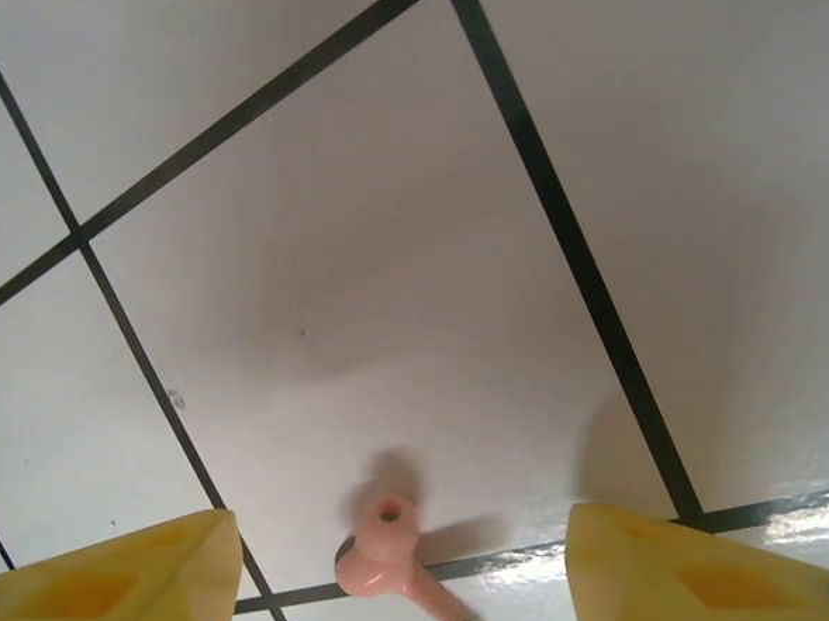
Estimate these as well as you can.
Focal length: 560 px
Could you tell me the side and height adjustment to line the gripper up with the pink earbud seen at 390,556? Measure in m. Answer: Slide 0.002 m to the left and 0.014 m down.
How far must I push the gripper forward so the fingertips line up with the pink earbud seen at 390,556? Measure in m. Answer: The pink earbud seen at 390,556: 0.008 m.
